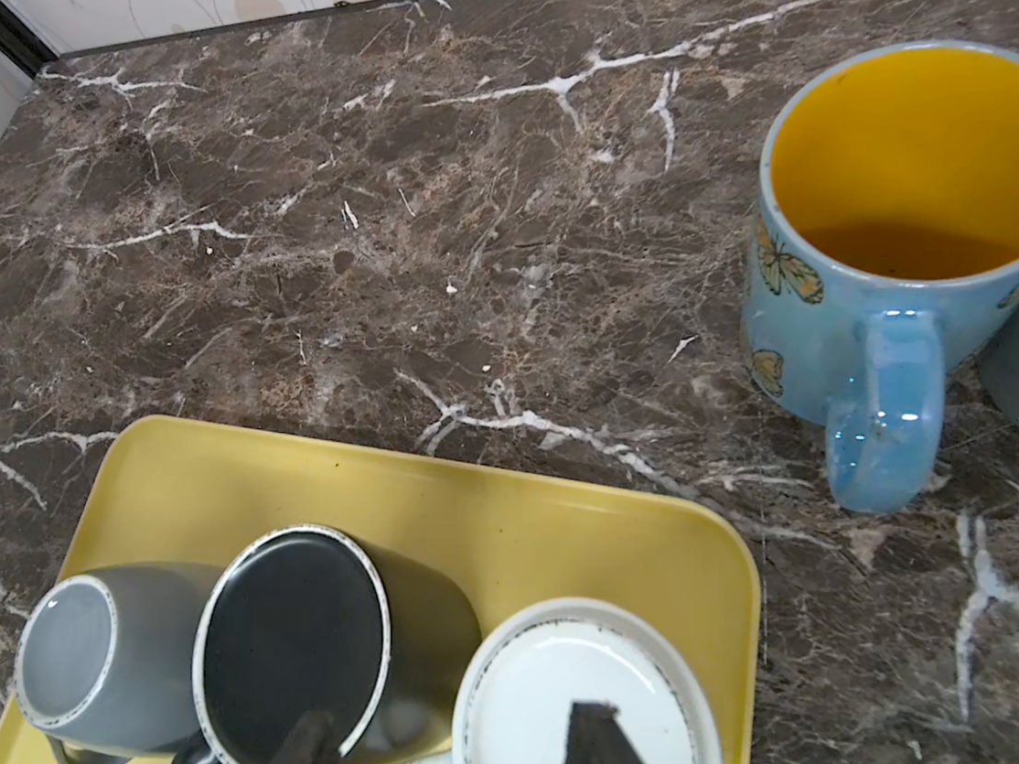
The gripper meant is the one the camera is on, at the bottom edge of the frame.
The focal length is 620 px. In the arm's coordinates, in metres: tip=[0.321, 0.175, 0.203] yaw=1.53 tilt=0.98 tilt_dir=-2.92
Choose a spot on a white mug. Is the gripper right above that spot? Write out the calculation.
White mug: pixel (526, 734)
Going straight down, the gripper lands at: (612, 722)
Gap right in the image ≈ -0.016 m
Gap up in the image ≈ -0.003 m
Image right, in the arm's axes = (cos(yaw), sin(yaw)) = (cos(1.53), sin(1.53)) = (0.041, 0.999)
Image up, in the arm's axes = (-sin(yaw), cos(yaw)) = (-0.999, 0.041)
Move = gap right · image right + gap up · image up = -0.016 · (0.041, 0.999) + (-0.003) · (-0.999, 0.041) = (0.002, -0.016) m
New position = tip + move = (0.321, 0.175) + (0.002, -0.016) = (0.323, 0.159) m
Length of the move = √(0.002² + (-0.016)²) = 0.016 m
Lined up (within 0.02 m)? 0.016 < 0.02, so yes
